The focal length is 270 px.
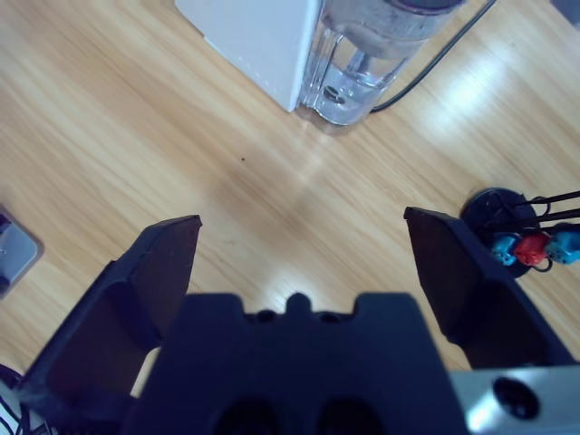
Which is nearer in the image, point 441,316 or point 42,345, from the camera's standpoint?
point 441,316

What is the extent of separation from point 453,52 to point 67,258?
0.503 metres

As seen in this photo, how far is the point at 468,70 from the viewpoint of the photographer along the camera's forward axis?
0.342m

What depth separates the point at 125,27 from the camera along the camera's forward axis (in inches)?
11.27

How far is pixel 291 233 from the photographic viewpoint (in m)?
0.292

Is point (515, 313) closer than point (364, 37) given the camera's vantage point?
Yes

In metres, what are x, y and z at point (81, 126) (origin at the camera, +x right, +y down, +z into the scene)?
(-0.221, -0.106, 0.271)

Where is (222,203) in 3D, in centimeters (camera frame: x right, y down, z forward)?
(-7.9, -2.8, 28.5)

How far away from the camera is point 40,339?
0.249 metres

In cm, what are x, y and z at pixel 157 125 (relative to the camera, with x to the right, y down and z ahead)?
(-14.7, -11.0, 28.2)

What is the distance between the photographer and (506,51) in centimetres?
35.3

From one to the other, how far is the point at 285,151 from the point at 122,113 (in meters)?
0.174

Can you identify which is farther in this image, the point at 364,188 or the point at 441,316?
the point at 364,188

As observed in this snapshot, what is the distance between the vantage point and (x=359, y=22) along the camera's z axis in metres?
0.164

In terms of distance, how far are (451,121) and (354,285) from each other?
236mm

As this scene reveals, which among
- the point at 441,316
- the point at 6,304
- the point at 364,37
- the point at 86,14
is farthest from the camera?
the point at 86,14

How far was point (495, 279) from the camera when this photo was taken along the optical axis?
7.0 centimetres

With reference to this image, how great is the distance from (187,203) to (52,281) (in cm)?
14.7

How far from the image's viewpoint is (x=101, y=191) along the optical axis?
26.9cm

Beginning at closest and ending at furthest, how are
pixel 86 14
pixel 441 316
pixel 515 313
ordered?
pixel 515 313 < pixel 441 316 < pixel 86 14

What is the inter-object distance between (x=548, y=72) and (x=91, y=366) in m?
0.558

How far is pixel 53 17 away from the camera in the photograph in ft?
0.904

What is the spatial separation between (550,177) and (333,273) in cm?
31.8
